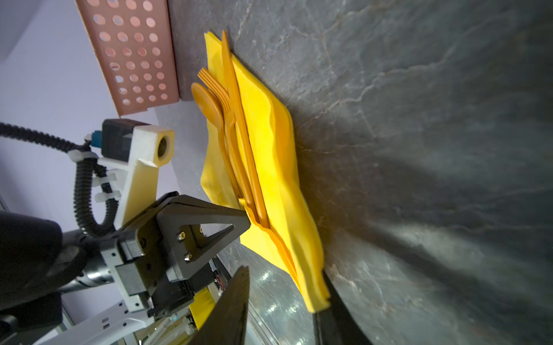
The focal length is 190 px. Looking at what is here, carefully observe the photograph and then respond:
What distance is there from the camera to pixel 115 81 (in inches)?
9.36

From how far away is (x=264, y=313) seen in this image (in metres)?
0.283

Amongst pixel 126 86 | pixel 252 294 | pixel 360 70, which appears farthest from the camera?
pixel 252 294

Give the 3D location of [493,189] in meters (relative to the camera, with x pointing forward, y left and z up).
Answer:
(0.058, -0.064, -0.007)

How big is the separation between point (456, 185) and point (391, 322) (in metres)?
0.082

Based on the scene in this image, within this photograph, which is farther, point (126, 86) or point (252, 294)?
point (252, 294)

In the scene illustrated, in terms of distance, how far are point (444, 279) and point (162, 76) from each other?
13.30 inches

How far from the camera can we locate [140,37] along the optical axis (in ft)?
0.748

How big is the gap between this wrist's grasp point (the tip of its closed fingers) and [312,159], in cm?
6.1

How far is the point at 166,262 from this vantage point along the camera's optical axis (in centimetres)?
18.4

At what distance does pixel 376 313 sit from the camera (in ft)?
0.361

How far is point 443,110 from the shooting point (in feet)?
0.202

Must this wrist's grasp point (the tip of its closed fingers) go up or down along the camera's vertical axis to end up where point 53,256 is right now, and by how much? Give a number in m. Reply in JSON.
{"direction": "down", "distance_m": 0.020}

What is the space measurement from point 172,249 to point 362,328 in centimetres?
16.2

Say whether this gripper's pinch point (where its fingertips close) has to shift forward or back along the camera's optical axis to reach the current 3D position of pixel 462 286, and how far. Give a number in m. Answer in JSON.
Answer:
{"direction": "back", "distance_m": 0.022}

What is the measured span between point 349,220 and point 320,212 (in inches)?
0.81

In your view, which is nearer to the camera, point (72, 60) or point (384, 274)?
point (384, 274)

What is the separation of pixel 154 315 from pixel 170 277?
0.945 ft

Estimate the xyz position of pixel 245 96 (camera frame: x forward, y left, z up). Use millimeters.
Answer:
(138, 24, 46)

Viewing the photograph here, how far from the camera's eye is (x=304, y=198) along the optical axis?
0.130 meters

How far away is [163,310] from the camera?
38.5cm

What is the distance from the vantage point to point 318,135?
0.106m

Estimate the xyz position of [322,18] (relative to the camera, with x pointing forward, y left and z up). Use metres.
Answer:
(0.084, -0.019, 0.060)

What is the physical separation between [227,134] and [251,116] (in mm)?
44

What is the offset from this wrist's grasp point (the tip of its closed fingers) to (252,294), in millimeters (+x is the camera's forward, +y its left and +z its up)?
(210, 41, -139)

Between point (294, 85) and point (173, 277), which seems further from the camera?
point (173, 277)

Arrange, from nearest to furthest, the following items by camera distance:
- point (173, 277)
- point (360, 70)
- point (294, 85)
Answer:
point (360, 70) → point (294, 85) → point (173, 277)
